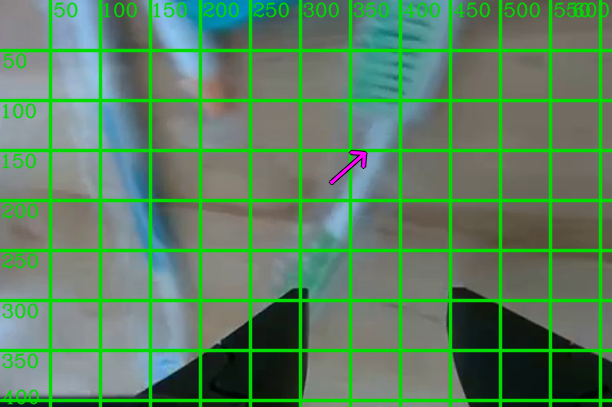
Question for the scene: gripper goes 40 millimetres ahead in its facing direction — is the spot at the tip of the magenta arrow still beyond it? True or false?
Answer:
false
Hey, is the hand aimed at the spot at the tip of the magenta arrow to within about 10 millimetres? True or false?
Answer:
false
